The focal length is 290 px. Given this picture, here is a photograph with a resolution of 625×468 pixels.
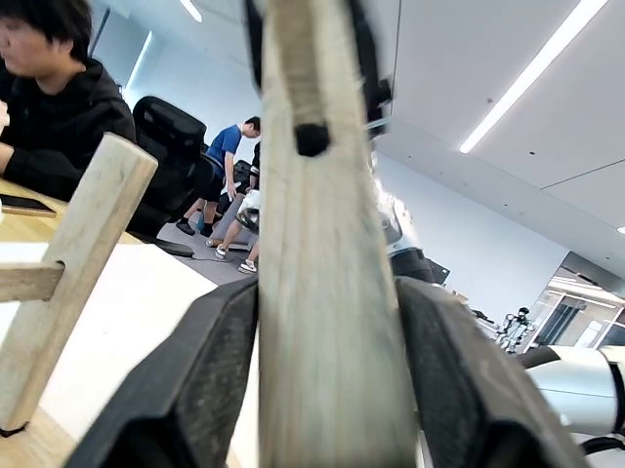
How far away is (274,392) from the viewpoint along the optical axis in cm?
8.0

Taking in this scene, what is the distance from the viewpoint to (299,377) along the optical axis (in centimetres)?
7.9

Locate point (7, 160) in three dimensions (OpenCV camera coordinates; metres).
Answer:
(-0.740, -0.226, 0.685)

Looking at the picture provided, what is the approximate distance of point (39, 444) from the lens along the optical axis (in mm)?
227

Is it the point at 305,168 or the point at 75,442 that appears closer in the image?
the point at 305,168

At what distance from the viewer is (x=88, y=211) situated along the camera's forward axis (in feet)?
0.663

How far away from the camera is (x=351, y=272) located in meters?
0.086

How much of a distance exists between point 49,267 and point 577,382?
0.398m

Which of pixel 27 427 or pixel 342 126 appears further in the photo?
pixel 27 427

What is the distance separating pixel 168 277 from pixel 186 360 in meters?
0.622

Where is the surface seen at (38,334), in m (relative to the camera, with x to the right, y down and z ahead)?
(-0.195, 0.055, 0.203)

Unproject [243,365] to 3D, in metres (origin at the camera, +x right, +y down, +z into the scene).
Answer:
(-0.020, 0.029, 0.078)

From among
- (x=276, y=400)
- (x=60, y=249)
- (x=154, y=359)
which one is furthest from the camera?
(x=60, y=249)

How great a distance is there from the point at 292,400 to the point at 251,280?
3.6cm

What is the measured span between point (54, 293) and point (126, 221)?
0.222 feet

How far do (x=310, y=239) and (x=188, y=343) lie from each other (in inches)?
1.74

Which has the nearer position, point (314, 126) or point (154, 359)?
point (154, 359)

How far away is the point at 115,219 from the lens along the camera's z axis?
0.671ft

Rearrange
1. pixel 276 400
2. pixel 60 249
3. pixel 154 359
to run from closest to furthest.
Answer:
1. pixel 154 359
2. pixel 276 400
3. pixel 60 249

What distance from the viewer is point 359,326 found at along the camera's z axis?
8.1cm

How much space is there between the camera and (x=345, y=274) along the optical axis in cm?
8.5

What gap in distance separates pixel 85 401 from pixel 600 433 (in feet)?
1.463

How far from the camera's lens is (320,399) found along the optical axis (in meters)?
0.077
